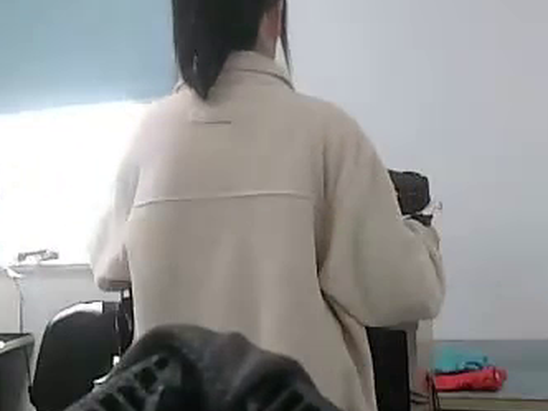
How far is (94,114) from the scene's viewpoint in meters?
2.498

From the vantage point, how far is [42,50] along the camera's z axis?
248.6 cm

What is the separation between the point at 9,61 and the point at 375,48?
128.6 centimetres

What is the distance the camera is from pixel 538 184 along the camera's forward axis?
185.3 centimetres

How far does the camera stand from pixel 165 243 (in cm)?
107.6

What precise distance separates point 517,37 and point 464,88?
0.551 ft

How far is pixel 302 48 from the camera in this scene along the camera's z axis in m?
2.035

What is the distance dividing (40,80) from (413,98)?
1.270 metres

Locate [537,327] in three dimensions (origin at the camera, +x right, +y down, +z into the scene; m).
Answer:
(0.655, 0.305, 1.887)

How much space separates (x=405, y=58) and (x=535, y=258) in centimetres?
60.1

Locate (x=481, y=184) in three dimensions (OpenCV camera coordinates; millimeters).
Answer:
(519, -53, 1903)

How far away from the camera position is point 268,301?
1035mm

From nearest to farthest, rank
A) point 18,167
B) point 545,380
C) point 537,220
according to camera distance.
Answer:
point 545,380 < point 537,220 < point 18,167

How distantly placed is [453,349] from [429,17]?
83.6 centimetres

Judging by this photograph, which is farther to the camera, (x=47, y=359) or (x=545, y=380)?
(x=47, y=359)

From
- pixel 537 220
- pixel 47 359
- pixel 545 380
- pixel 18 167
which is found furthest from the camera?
pixel 18 167

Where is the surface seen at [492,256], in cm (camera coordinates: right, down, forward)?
(55.0, 12.9, 190.7)

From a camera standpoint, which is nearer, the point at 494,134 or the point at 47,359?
the point at 494,134

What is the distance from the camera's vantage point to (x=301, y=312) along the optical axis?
1035mm

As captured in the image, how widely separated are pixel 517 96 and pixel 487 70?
3.86 inches

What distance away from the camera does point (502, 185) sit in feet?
6.189

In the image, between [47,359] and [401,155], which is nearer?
[401,155]

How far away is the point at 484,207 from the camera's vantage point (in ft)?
6.251
